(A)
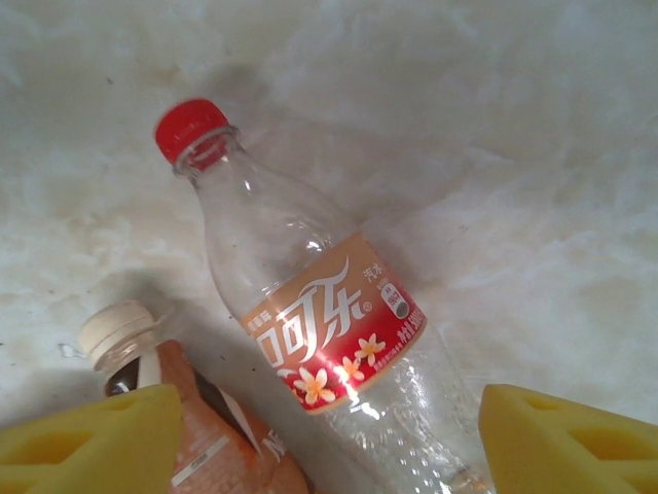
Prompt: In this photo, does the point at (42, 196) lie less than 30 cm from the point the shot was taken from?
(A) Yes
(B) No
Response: A

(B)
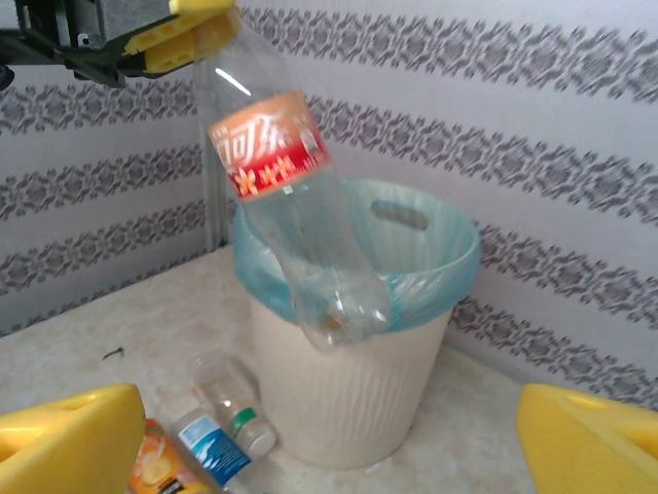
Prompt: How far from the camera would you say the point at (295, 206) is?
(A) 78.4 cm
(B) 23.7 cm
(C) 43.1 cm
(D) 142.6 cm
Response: B

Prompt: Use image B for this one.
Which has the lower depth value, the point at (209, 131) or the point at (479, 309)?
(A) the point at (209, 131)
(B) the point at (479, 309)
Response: A

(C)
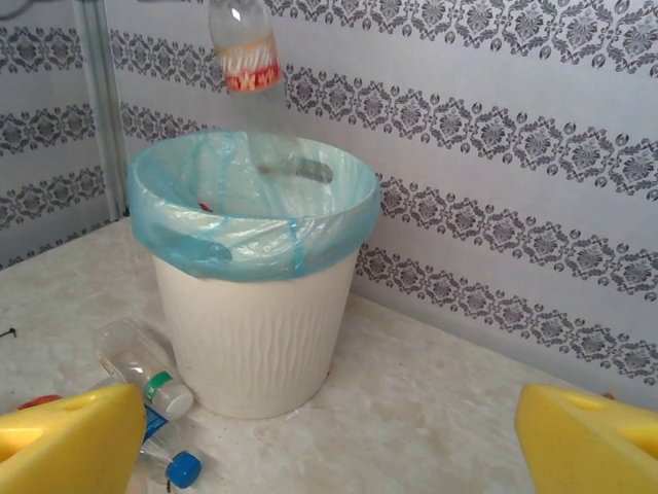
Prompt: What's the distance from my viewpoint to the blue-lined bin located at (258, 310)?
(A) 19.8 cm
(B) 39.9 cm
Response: B

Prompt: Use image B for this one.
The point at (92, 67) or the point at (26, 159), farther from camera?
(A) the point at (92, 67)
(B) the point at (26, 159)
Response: B

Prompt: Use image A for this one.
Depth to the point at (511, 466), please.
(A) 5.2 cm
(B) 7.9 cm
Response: B

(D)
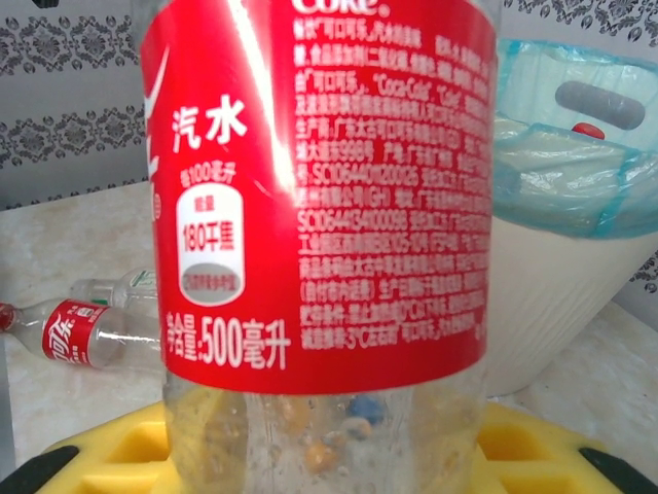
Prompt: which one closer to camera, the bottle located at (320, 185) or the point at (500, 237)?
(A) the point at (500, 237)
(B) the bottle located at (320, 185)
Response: B

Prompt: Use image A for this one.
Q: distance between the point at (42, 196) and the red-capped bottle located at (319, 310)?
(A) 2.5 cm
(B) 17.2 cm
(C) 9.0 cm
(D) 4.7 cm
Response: B

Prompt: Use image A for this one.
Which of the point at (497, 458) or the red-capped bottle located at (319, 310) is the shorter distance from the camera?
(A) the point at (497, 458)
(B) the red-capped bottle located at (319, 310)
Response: A

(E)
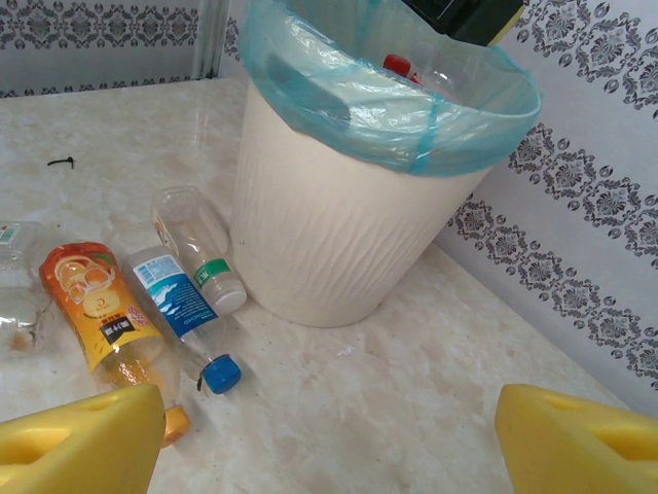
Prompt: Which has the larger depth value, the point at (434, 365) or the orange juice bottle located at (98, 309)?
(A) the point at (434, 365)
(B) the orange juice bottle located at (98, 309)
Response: A

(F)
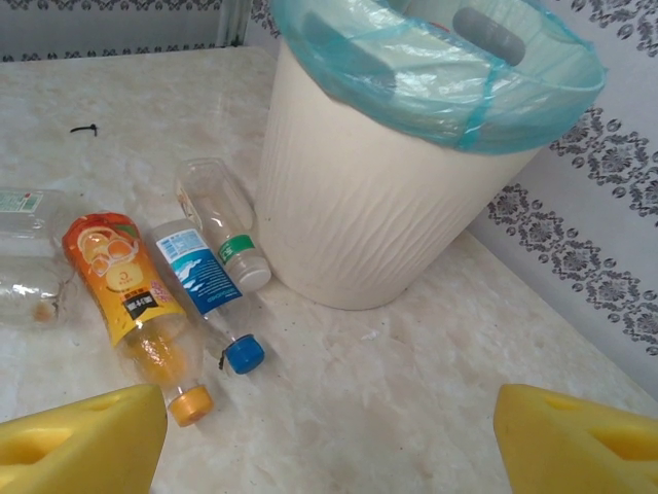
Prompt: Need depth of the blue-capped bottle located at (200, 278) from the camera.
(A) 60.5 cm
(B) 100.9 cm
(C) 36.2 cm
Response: C

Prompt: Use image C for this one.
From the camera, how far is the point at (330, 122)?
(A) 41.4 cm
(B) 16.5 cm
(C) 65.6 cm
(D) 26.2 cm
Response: C

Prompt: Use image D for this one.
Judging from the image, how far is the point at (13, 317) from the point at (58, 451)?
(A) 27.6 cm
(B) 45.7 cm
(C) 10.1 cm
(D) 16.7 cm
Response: B

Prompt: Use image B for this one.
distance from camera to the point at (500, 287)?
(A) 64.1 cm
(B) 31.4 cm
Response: A

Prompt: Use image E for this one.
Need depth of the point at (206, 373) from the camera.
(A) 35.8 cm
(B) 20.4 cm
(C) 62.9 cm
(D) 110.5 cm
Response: A

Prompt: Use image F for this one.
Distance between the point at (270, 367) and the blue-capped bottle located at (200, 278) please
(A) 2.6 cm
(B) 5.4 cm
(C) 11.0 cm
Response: C

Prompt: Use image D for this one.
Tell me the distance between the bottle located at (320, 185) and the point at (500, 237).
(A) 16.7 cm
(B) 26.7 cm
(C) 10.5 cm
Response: B

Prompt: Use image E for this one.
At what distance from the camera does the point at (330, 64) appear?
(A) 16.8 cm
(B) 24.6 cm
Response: B

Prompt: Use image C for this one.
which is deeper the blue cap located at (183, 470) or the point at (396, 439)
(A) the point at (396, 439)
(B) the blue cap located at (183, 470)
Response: A

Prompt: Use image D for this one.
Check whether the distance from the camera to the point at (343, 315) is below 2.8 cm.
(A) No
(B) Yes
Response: A

